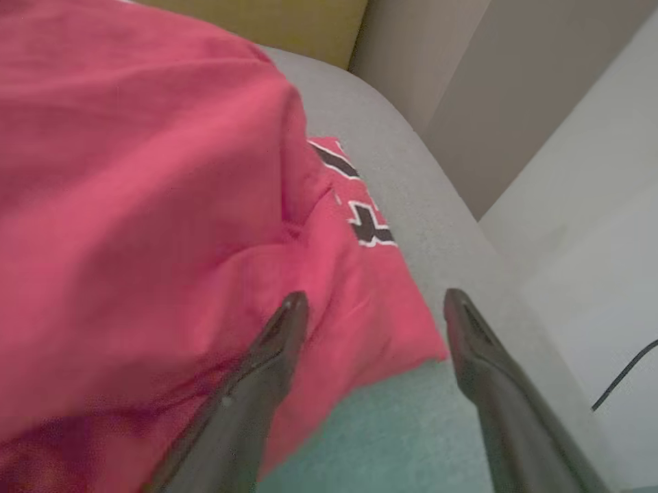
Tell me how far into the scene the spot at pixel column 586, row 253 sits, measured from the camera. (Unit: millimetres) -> Roughly 441 millimetres.
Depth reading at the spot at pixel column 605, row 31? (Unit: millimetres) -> Roughly 351 millimetres.
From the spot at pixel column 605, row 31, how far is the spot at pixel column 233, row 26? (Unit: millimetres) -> I'd say 421 millimetres.
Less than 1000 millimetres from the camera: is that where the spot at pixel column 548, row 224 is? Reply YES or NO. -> YES.
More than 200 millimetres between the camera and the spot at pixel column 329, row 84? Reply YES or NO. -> YES.
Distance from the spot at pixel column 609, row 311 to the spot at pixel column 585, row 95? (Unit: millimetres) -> It comes to 296 millimetres.
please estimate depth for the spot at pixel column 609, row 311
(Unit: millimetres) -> 416 millimetres or so.
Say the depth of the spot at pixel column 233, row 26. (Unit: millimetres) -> 416 millimetres.
